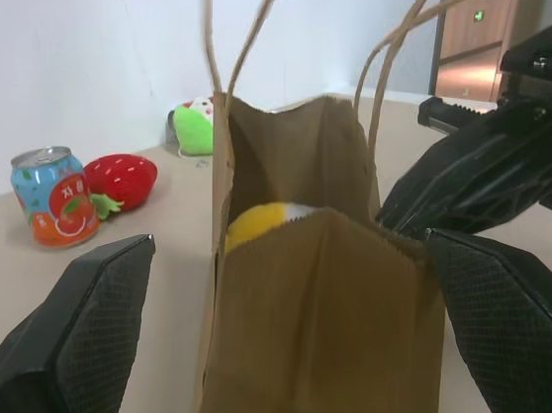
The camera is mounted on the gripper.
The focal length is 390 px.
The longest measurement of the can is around 10.1 cm.
